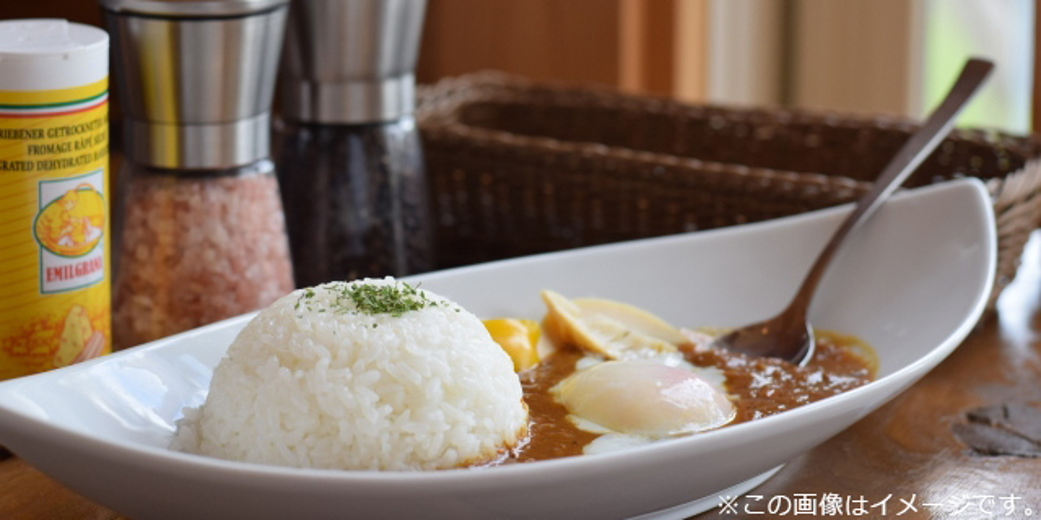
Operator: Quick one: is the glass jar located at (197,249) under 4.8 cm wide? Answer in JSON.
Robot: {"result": false}
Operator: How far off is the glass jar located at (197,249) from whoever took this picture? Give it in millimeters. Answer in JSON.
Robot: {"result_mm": 598}
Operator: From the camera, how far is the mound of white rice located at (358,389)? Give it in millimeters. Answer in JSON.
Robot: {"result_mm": 503}
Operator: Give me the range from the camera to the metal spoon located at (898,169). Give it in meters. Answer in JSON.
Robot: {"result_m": 0.678}
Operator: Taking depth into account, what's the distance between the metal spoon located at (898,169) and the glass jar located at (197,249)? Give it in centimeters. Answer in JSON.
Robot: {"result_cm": 28.8}
